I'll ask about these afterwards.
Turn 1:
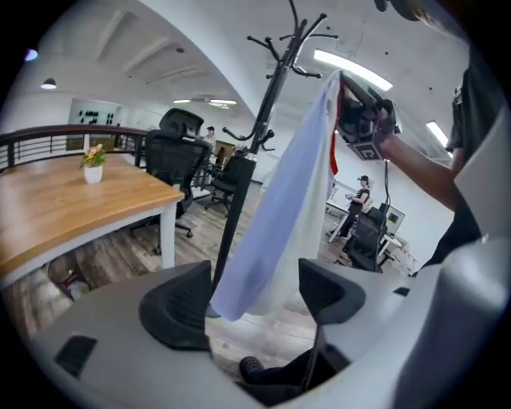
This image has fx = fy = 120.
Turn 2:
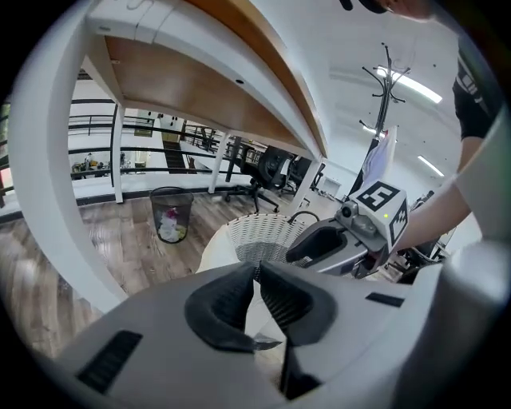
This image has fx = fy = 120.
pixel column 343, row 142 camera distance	4.07 m
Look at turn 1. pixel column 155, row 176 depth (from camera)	0.70 m
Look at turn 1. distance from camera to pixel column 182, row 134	0.65 m
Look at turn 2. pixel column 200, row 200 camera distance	1.11 m
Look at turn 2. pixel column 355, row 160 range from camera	3.96 m
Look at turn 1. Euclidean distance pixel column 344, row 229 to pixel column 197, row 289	3.18 m
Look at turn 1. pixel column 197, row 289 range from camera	0.06 m
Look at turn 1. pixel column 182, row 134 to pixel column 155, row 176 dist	0.35 m
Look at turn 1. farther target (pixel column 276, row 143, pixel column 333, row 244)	pixel column 276, row 143
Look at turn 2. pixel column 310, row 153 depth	0.47 m
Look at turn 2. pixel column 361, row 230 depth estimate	0.13 m
